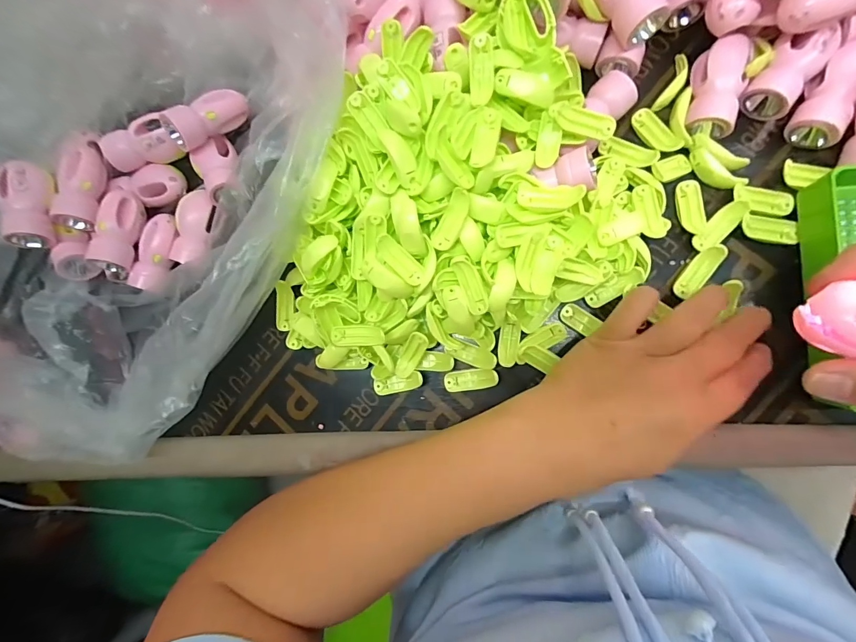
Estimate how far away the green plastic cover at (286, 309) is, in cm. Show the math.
Opposite edges: (285, 281), (285, 331)
Real size ≈ 4.3 cm
Size in the image = 331 - 281 = 50 px
Focal length ≈ 390 px
Depth = focal length × real size / size in the image = 390 × 4.3 / 50 = 33.5 cm
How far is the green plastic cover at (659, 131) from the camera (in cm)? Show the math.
Opposite edges: (635, 112), (676, 150)
Real size ≈ 4.1 cm
Size in the image = √((676 - 635)² + (150 - 112)²) = 56 px
Depth = focal length × real size / size in the image = 390 × 4.1 / 56 = 28.6 cm
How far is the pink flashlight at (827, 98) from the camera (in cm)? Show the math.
Opposite edges: (855, 40), (786, 142)
Real size ≈ 8.1 cm
Size in the image = √((855 - 786)² + (142 - 40)²) = 123 px
Depth = focal length × real size / size in the image = 390 × 8.1 / 123 = 25.7 cm
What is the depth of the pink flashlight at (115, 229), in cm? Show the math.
Opposite edges: (129, 191), (104, 275)
Real size ≈ 7.2 cm
Size in the image = √((129 - 104)² + (275 - 191)²) = 88 px
Depth = focal length × real size / size in the image = 390 × 7.2 / 88 = 31.9 cm
